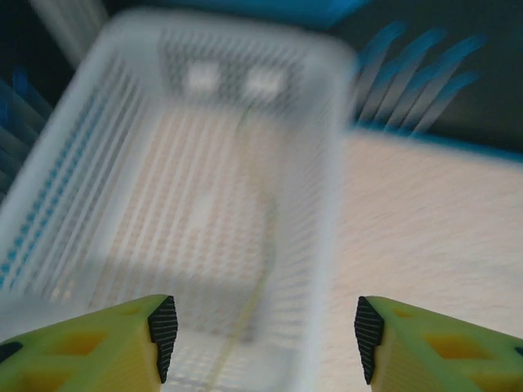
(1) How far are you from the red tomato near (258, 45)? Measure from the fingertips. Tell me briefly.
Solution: I can't find the red tomato in this picture.
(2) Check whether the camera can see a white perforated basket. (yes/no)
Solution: yes
